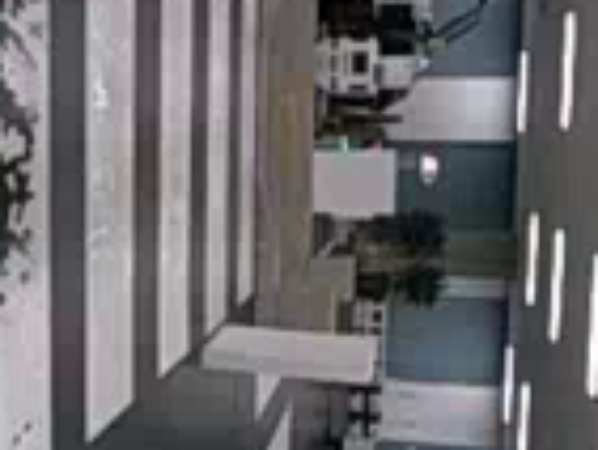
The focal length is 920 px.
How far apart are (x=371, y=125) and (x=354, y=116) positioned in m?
0.207

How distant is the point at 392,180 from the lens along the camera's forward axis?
349.13 inches

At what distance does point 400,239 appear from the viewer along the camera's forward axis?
13661 mm

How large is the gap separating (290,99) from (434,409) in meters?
7.651

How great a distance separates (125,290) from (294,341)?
6.032 ft

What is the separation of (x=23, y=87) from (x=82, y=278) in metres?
0.803

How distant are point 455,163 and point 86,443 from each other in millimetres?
10651

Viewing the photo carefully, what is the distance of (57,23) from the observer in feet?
9.193

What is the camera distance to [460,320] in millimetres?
13610

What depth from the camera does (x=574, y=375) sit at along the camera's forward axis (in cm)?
936.5

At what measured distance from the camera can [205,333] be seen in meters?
5.089

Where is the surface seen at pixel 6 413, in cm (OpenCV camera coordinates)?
(-83.1, 53.8, 250.8)

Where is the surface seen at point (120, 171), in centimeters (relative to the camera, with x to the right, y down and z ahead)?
(-68.6, -20.4, 346.0)

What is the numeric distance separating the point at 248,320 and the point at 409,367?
305.91 inches

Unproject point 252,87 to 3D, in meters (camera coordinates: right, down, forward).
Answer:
(-0.336, -0.923, 6.218)

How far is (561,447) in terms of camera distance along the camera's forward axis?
9573mm

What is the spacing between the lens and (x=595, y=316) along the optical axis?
8.446 metres

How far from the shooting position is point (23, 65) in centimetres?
254.7
